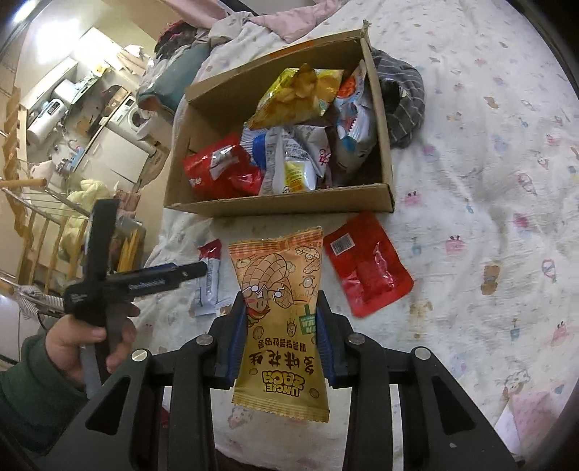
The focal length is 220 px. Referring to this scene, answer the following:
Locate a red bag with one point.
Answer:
[216, 171]

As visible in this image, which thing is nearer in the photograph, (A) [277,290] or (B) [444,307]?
(A) [277,290]

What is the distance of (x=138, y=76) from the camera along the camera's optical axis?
186.9 centimetres

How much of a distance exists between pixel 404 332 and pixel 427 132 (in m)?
0.236

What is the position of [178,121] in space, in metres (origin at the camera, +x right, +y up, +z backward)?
(-0.282, 0.330, -0.505)

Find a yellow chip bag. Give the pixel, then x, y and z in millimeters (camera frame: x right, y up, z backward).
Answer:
(296,96), at (15, 131, -171)

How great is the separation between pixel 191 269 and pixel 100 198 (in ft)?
7.320

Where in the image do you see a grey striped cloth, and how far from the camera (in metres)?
(401,105), 0.194 metres

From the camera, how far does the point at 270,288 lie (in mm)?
108

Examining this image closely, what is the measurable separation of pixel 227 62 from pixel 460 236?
72.8 centimetres

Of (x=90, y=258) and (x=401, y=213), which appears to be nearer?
(x=90, y=258)

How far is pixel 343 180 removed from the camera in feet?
0.767

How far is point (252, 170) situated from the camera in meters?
0.274

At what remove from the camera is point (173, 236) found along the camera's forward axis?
0.396 m

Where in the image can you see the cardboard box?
[289, 205]

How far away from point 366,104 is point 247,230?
215 millimetres

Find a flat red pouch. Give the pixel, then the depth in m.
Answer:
(368, 270), 0.201 m

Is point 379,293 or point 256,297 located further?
point 379,293

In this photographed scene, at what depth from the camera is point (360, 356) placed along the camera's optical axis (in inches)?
2.53

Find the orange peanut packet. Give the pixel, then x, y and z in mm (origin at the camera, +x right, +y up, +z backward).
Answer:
(280, 311), at (0, -33, -102)

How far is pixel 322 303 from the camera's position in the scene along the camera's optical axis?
0.101 metres

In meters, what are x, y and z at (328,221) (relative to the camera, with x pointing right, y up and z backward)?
(0.054, 0.022, -0.246)

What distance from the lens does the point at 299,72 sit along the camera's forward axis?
15.9 cm
